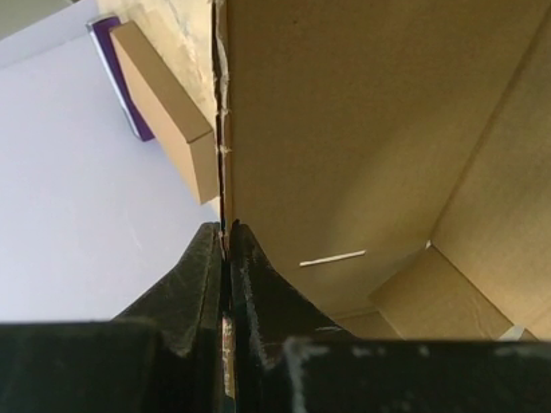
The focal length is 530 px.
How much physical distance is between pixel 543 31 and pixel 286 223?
96 millimetres

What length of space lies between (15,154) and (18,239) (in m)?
0.132

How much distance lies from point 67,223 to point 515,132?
27.70 inches

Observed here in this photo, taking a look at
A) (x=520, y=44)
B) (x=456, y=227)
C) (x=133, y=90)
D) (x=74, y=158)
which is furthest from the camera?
(x=74, y=158)

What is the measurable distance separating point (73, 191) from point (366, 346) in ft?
2.639

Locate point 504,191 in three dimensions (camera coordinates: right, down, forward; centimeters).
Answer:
(8.1, -0.6, 19.3)

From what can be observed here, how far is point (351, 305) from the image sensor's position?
0.273 meters

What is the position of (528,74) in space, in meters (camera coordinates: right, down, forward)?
(0.075, -0.040, 0.160)

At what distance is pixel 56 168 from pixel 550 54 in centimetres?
75.2

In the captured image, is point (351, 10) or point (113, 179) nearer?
point (351, 10)

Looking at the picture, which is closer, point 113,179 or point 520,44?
point 520,44

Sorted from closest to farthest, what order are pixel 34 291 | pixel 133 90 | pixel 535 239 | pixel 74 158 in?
pixel 535 239, pixel 133 90, pixel 34 291, pixel 74 158

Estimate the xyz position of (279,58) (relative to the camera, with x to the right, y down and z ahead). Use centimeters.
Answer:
(0.1, -3.5, 12.1)

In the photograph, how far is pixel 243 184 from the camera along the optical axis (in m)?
0.155

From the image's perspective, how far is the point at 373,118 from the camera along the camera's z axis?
0.511 feet

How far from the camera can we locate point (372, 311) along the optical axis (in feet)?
0.908

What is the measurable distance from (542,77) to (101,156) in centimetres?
72.9

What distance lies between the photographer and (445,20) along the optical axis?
0.433 ft

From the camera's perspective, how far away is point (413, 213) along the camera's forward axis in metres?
0.219

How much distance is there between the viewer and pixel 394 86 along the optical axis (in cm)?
14.7

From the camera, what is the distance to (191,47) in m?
0.467

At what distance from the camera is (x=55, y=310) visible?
28.72 inches
